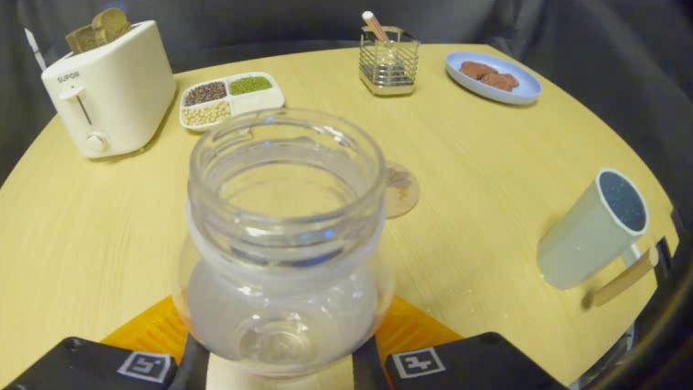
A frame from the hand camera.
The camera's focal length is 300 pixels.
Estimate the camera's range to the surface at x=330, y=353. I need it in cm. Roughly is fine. 9 cm
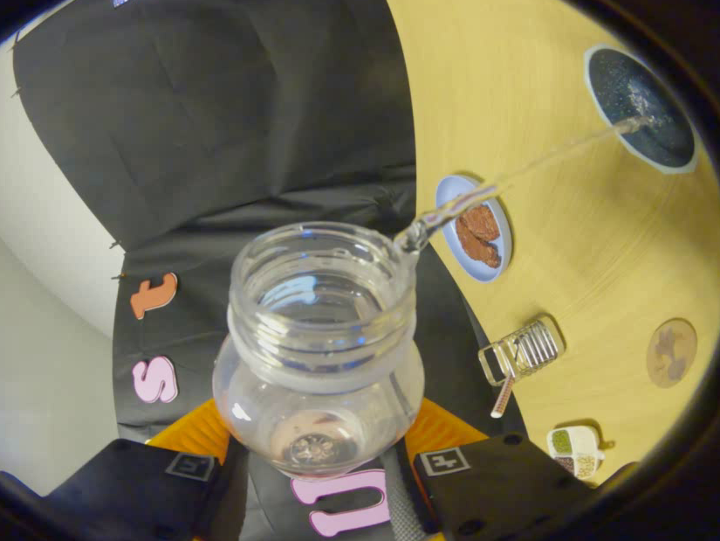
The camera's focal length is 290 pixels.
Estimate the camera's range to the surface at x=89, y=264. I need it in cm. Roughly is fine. 135 cm
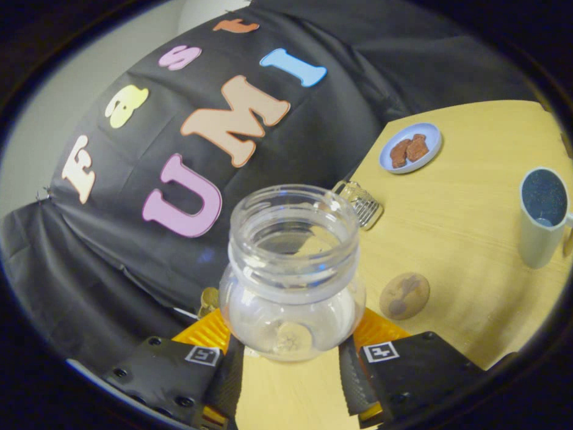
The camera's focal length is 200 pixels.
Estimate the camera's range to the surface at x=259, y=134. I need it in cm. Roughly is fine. 68 cm
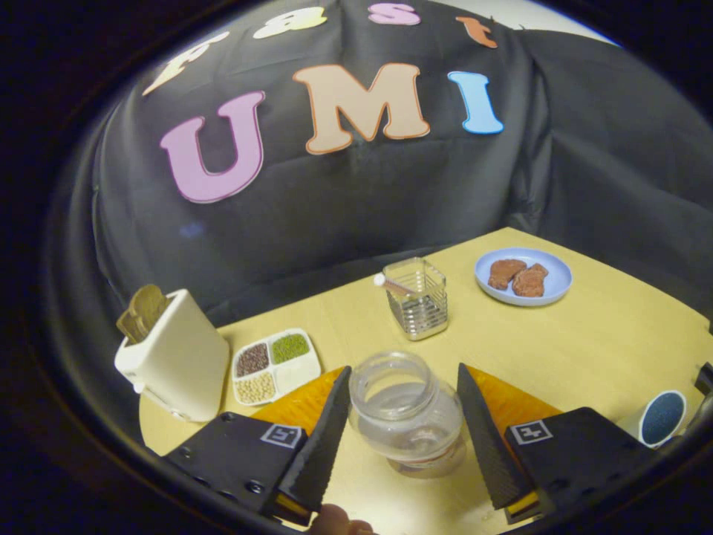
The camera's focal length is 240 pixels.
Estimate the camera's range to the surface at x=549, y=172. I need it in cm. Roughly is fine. 72 cm
